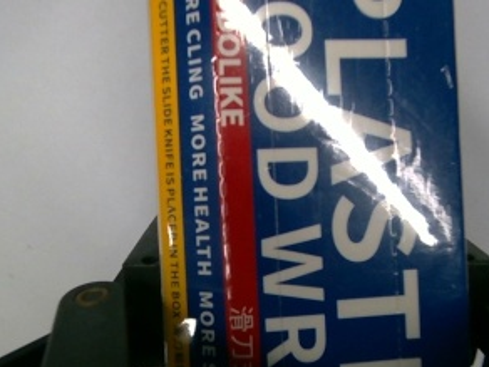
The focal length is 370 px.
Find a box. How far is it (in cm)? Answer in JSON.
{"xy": [312, 228], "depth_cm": 6.7}
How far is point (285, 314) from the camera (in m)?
0.07
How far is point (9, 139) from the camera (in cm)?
14.9
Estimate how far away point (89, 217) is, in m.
0.15
